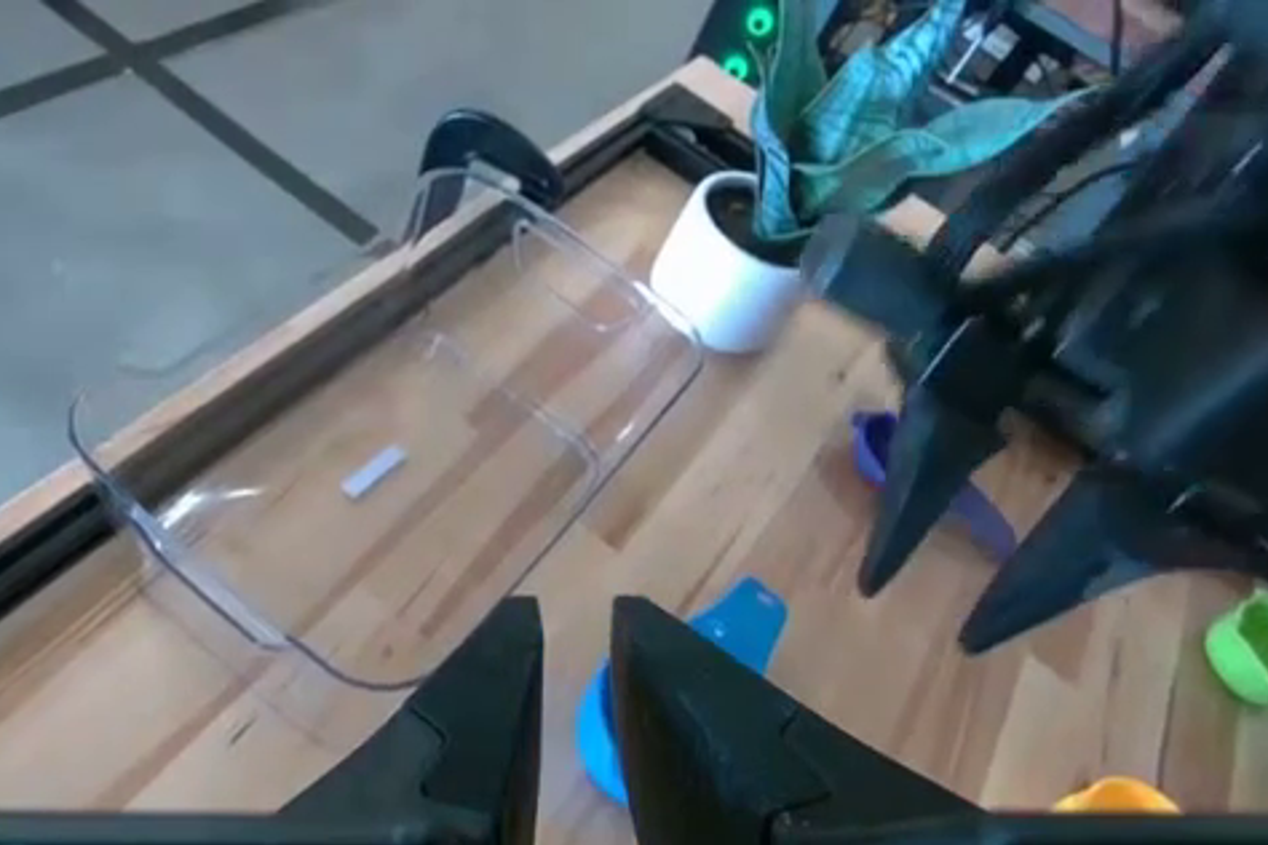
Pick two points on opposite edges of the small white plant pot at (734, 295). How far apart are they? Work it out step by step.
True size ≈ 10.0 cm
Edge pixels: (683, 208), (783, 324)
Size in the image = √((783 - 683)² + (324 - 208)²) = 153 px
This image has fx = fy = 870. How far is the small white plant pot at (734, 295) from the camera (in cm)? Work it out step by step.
Distance from the camera = focal length × true size / size in the image = 870 × 10.0 / 153 = 56.9 cm
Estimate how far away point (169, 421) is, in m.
0.425
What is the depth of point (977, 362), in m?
0.230
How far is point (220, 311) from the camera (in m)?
1.653
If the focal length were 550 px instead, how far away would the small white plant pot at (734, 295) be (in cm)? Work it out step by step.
Distance from the camera = focal length × true size / size in the image = 550 × 10.0 / 153 = 35.9 cm
